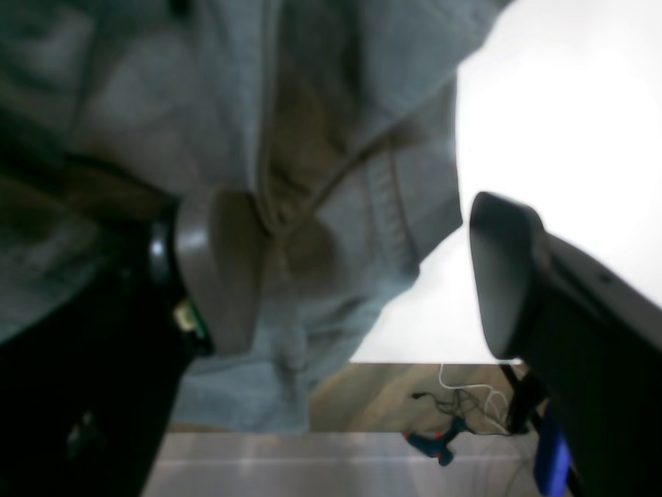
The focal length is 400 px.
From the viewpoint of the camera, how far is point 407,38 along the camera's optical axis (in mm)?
84

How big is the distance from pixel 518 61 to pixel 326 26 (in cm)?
5.1

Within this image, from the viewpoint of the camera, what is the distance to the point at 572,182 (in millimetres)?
119

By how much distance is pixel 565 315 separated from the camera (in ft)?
0.220

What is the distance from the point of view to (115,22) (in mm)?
85

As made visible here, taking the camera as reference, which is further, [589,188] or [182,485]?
[182,485]

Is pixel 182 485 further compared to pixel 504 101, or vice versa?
pixel 182 485

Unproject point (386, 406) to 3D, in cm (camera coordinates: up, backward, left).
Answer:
(-47.6, -120.2, -17.0)

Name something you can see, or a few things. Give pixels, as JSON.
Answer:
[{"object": "grey fabric", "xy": [116, 128]}]

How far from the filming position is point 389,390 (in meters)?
1.168

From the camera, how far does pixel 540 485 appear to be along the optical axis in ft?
0.889

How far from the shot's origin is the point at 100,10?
85 mm

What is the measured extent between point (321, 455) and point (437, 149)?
1.304 metres

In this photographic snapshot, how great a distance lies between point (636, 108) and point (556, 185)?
2.9 centimetres

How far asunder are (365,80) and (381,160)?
1.8 cm

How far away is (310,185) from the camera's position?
0.098 meters

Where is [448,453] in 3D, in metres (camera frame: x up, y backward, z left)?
(-0.632, -1.212, -0.365)

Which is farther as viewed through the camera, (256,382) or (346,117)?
(256,382)
